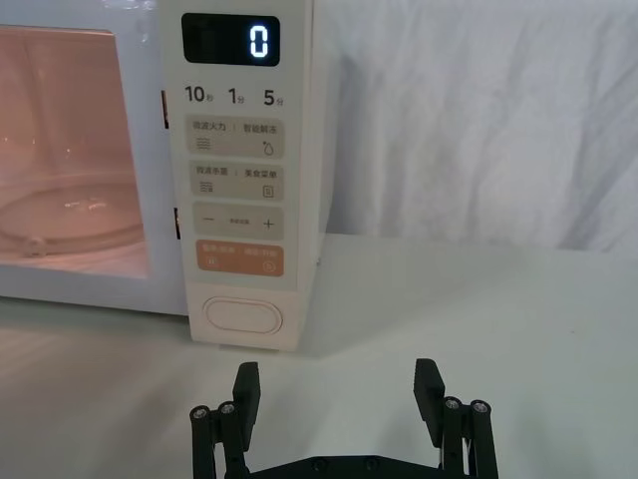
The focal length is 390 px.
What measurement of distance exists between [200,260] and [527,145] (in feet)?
1.553

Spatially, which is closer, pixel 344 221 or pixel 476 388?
pixel 476 388

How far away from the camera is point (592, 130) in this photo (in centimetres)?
51.1

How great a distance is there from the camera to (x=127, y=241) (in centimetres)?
36.4

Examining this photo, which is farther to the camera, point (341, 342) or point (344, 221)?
point (344, 221)

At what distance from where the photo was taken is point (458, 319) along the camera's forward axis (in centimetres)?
36.1

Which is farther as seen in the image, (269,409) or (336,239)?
(336,239)

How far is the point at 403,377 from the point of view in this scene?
11.50 inches

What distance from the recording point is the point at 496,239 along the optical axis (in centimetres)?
59.0

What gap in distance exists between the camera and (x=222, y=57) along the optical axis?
209 mm

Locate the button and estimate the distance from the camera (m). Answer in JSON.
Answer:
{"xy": [242, 317], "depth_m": 0.280}

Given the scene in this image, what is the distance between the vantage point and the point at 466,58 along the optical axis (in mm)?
496

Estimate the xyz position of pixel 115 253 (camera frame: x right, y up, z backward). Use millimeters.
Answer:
(-178, -10, -342)

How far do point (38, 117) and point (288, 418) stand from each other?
495 millimetres

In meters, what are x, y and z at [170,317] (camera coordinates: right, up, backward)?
(-0.127, -0.065, -0.337)

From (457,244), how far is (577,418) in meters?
0.267

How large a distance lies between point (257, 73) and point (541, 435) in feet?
0.928

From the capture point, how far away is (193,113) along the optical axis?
22.3 centimetres
